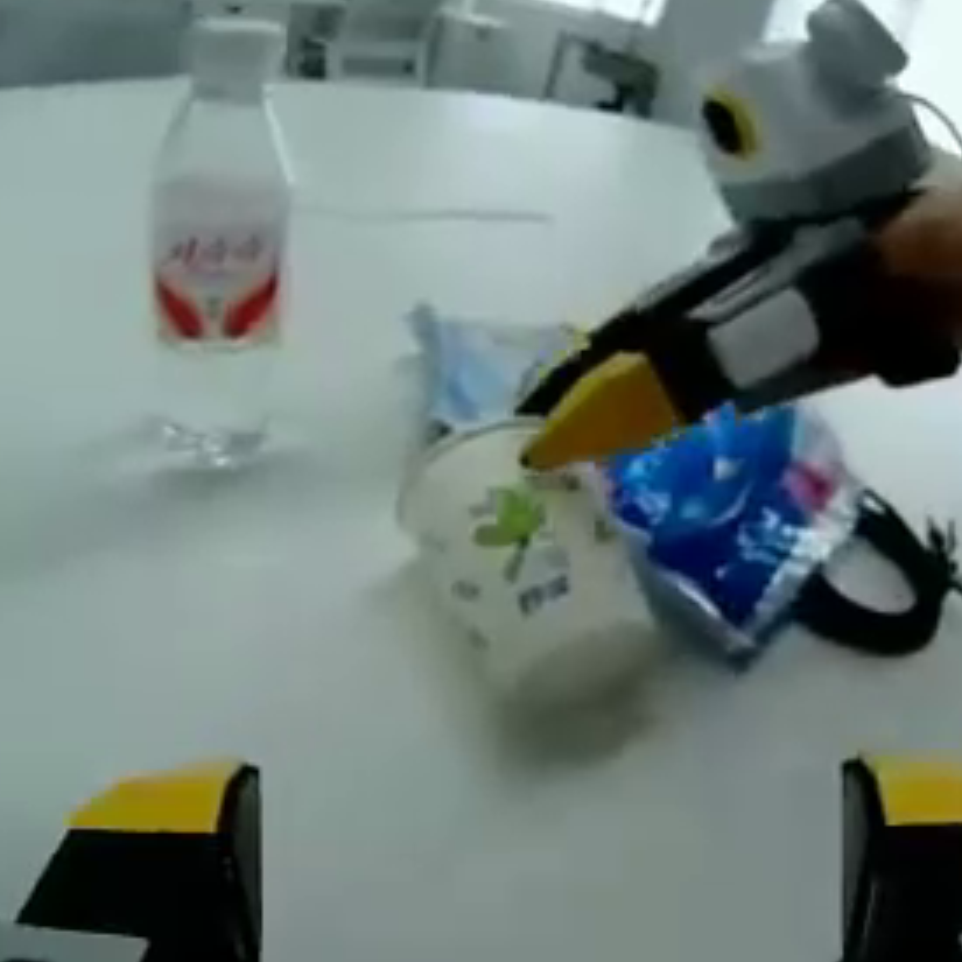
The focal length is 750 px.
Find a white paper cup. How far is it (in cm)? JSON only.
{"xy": [519, 547], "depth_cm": 22.5}
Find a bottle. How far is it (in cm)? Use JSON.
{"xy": [225, 173], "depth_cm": 22.4}
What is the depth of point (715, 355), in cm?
22.3
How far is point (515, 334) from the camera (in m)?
0.427
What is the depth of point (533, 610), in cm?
21.5
